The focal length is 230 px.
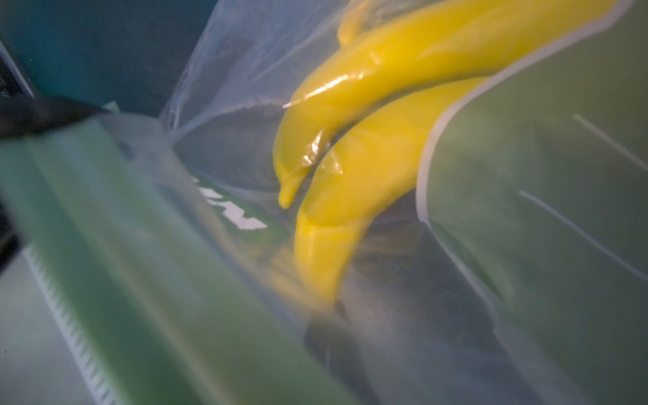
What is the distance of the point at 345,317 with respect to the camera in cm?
10.9

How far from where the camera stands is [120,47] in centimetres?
20.2

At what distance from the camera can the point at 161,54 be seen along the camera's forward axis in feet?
0.609

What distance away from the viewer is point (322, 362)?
0.375ft

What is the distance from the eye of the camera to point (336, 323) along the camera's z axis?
0.106 m

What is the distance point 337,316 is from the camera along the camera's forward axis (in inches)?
4.32

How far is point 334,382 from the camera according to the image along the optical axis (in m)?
0.071

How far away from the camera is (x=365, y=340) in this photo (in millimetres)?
121

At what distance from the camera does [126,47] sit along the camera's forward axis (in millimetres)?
200
